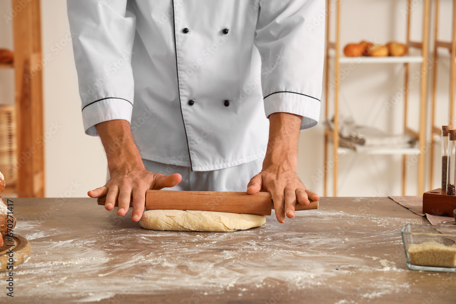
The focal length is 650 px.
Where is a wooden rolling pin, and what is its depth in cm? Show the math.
Position in the image: (213, 201)
Edge pixels: (98, 199), (317, 204)
Apparent span = √((317 − 98)² + (204 − 199)²) = 219 px
Real span ≈ 42.2 cm
Distance from the camera = focal length × real span ÷ apparent span = 650 × 42.2 ÷ 219 = 125.3 cm
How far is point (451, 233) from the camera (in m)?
1.035
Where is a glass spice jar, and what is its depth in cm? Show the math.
Position in the image: (444, 156)
Edge pixels: (444, 192), (445, 126)
Apparent span = √((445 − 444)² + (192 − 126)²) = 66 px
Real span ≈ 13.5 cm
Distance from the camera = focal length × real span ÷ apparent span = 650 × 13.5 ÷ 66 = 133.0 cm
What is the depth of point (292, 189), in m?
1.233
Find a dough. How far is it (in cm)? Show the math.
Position in the image: (199, 221)
Edge pixels: (139, 220), (265, 221)
Apparent span = √((265 − 139)² + (221 − 220)²) = 126 px
Real span ≈ 23.5 cm
Distance from the camera = focal length × real span ÷ apparent span = 650 × 23.5 ÷ 126 = 121.2 cm
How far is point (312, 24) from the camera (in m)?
1.428
